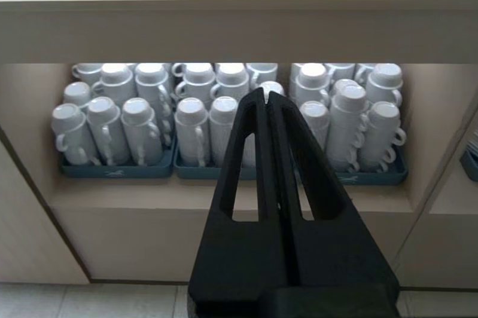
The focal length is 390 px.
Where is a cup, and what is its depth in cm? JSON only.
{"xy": [105, 126], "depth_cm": 85.5}
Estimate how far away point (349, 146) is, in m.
0.856
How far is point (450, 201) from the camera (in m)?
0.875
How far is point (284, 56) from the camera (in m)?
0.568
